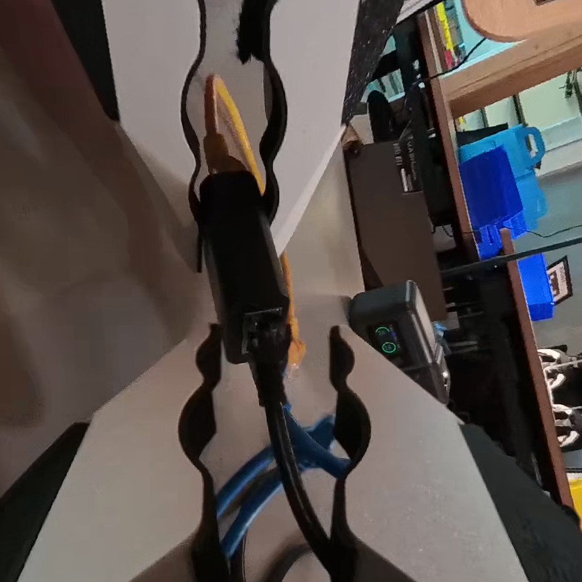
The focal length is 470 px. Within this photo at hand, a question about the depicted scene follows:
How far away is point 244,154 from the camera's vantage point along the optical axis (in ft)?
0.959

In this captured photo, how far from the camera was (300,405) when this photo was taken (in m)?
0.291

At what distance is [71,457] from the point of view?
0.081 metres

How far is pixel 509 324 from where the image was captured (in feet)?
5.498

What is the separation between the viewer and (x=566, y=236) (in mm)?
3682

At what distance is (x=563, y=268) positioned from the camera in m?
2.477

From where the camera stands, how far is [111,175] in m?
0.197

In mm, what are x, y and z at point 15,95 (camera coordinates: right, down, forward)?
(-91, -62, 166)

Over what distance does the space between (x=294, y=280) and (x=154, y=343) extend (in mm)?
162

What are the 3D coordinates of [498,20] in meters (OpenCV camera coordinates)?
(0.202, -0.256, 0.520)

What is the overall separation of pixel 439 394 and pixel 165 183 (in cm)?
44.0

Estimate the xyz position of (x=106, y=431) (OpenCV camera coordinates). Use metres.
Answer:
(-0.037, 0.028, 0.088)

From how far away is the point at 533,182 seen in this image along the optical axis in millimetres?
2109

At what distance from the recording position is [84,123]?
0.630 feet
